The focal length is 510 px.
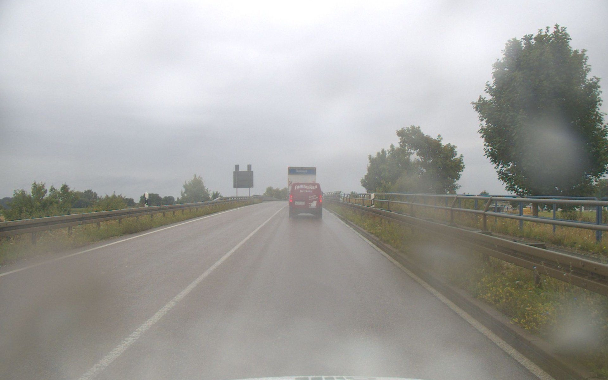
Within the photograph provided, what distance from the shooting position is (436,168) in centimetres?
3690

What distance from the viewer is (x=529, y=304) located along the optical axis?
5.75 m

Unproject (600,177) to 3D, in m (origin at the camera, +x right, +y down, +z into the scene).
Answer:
(11.73, -0.37, 20.59)

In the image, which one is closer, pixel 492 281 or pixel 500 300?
pixel 500 300

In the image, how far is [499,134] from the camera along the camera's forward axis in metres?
19.8

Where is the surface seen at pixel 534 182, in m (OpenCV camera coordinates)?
(8.55, -0.17, 19.37)

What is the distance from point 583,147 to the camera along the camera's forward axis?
1856 cm

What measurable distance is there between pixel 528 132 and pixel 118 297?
52.3ft

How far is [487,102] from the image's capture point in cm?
2129

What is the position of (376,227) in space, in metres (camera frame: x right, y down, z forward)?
(2.40, 1.38, 18.19)

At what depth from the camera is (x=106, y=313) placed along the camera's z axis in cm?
623

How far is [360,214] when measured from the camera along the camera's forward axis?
26482 mm

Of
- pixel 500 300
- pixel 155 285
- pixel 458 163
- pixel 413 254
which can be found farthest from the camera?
pixel 458 163

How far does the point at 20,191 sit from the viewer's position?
79.9 feet

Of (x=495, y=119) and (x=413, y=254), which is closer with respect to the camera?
(x=413, y=254)

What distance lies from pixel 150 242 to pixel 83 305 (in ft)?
26.2

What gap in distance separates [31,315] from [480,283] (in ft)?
19.4

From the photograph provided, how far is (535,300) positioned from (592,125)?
50.2 feet

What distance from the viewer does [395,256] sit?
1246cm

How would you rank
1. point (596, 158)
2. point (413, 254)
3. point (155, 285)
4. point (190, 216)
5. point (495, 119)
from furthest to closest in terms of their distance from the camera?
1. point (190, 216)
2. point (495, 119)
3. point (596, 158)
4. point (413, 254)
5. point (155, 285)

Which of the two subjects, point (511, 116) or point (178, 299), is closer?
point (178, 299)

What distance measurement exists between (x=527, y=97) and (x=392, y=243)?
30.3 feet

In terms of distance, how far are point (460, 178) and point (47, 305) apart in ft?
116
